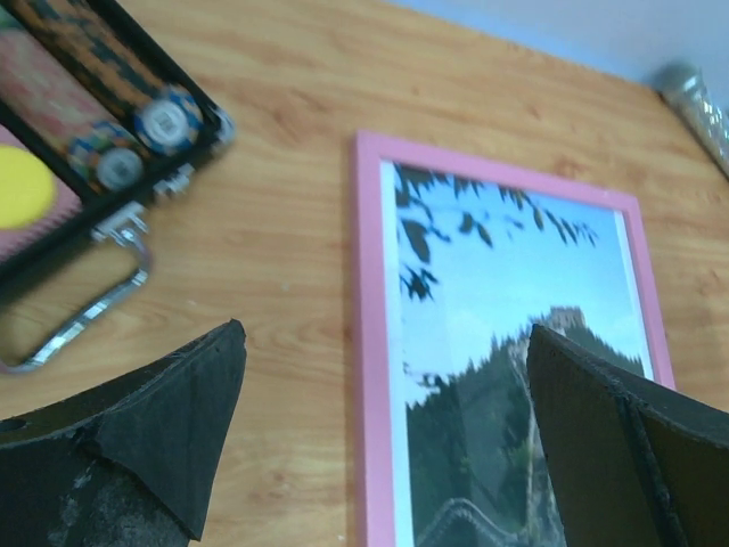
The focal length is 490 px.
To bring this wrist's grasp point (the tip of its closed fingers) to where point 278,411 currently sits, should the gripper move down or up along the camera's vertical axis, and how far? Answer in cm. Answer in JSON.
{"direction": "down", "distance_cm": 7.4}

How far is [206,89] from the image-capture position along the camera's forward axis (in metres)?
0.380

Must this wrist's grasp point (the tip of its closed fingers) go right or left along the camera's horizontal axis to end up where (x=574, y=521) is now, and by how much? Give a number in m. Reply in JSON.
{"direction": "right", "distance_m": 0.042}

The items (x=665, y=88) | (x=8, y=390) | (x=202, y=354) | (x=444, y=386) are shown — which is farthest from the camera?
(x=665, y=88)

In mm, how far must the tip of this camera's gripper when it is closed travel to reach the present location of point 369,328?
212

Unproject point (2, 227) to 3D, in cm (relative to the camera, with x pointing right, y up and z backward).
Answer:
(-19.8, 2.5, -27.8)

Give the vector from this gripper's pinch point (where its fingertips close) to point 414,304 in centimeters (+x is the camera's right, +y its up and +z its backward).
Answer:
(3.3, -0.6, -23.6)

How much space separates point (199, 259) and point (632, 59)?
582 mm

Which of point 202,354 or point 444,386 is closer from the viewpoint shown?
point 202,354

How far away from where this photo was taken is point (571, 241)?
18.81 inches

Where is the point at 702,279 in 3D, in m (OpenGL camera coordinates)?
(0.406, -0.008, -0.567)

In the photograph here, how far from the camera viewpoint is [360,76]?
1.458 ft

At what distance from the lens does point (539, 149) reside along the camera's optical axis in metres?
0.515

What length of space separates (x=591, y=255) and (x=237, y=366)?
43.4 cm

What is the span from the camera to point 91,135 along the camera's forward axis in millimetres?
293

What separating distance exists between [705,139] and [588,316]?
0.379 meters

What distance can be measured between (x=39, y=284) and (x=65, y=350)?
0.041 metres

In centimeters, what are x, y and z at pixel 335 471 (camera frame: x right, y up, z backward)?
(-1.9, -13.5, -33.6)

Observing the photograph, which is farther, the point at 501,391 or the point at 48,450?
the point at 501,391

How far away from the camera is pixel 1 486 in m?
0.056

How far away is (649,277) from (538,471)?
25.3cm

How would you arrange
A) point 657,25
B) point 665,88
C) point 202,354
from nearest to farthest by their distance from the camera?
point 202,354
point 657,25
point 665,88

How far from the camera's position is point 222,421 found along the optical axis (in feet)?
0.427

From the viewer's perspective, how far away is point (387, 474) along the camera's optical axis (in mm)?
334

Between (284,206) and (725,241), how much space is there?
0.581 m

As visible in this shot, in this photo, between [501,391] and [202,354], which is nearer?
[202,354]

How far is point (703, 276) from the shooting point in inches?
22.48
